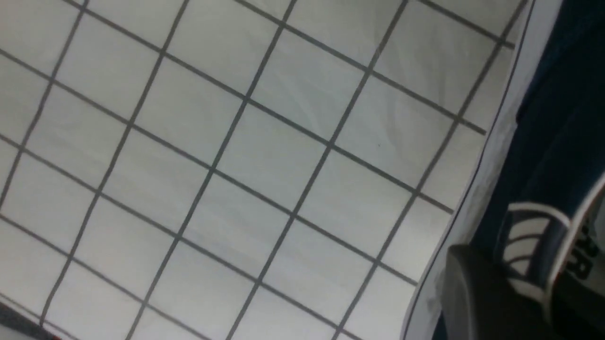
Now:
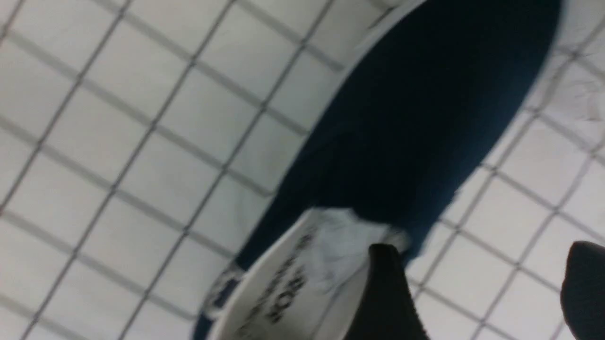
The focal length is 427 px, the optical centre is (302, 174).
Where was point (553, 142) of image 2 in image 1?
out of view
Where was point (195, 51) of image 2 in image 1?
out of view
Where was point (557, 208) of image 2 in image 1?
out of view
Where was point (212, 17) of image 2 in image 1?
out of view
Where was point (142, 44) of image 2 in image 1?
out of view
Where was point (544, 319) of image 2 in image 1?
out of view
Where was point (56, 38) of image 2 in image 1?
out of view
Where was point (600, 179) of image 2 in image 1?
out of view
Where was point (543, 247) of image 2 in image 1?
out of view
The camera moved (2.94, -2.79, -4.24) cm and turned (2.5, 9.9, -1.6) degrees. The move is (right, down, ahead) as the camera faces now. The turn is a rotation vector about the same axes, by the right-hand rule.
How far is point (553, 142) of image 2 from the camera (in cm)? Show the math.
In image 1: out of view, so can't triangulate
Depth ≈ 24.9 cm
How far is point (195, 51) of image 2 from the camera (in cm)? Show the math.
In image 1: out of view, so can't triangulate
Depth ≈ 22.9 cm
